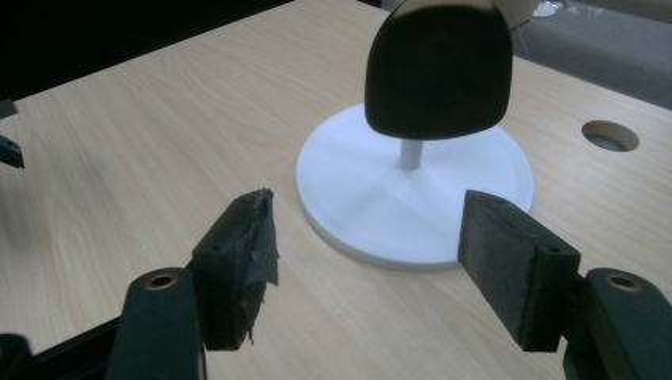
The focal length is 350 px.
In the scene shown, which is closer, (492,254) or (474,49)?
(492,254)

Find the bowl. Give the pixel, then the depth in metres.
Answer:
(438, 68), 0.177 metres

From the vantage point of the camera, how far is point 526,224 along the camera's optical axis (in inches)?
3.10

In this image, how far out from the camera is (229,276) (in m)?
0.068

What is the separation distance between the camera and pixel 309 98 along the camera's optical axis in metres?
0.411

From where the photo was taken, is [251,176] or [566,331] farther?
[251,176]

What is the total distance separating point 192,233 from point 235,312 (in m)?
0.240

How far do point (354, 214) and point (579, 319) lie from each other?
21.4cm

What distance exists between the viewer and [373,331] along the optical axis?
8.90 inches

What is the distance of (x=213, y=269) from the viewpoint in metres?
0.068

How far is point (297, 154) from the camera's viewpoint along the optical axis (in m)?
0.346

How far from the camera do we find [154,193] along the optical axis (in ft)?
1.059

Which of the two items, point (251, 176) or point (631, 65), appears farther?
point (631, 65)

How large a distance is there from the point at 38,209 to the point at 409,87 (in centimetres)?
35.1

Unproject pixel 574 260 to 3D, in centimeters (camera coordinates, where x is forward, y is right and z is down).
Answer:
(6.7, 4.7, 1.4)

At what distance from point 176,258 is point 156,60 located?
0.368 meters

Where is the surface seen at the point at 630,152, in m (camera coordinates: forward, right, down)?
(0.325, 0.281, -0.037)

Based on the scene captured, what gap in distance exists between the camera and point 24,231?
0.987 ft
